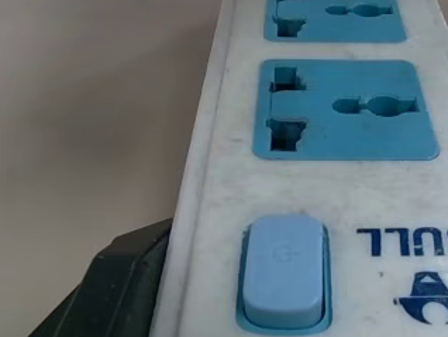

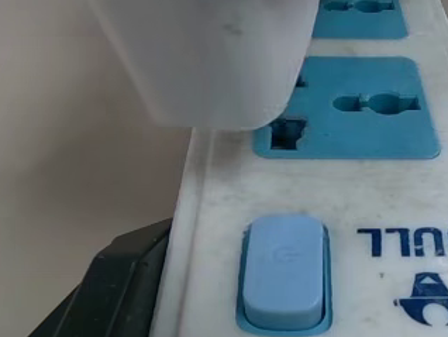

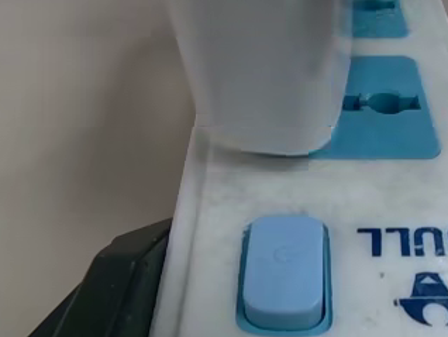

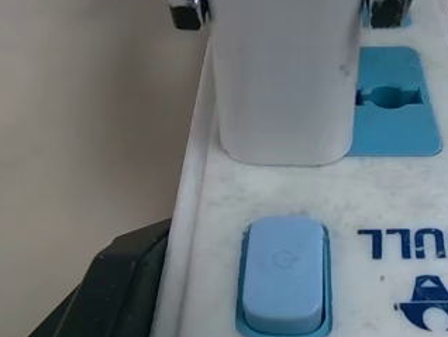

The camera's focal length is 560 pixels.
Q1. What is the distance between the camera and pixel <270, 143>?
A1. 92 mm.

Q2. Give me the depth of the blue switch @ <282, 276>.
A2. 76 mm.

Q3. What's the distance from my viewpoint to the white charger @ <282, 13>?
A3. 76 mm.

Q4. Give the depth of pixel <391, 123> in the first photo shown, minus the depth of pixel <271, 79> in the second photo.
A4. 22 mm.

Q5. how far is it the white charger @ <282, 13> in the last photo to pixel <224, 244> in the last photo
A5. 35 mm.

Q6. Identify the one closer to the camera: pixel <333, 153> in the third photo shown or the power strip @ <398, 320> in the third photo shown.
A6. The power strip @ <398, 320> in the third photo shown.

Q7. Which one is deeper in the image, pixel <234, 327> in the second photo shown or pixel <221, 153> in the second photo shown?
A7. Pixel <221, 153> in the second photo shown.

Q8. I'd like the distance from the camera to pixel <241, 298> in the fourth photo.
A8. 77 mm.

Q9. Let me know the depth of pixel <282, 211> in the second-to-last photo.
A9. 89 mm.

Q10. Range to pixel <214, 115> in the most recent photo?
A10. 108 mm.

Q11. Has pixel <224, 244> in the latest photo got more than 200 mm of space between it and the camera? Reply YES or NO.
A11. NO.

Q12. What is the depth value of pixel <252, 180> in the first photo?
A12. 92 mm.

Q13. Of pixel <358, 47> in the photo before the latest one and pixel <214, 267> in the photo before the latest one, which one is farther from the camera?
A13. Pixel <358, 47> in the photo before the latest one.

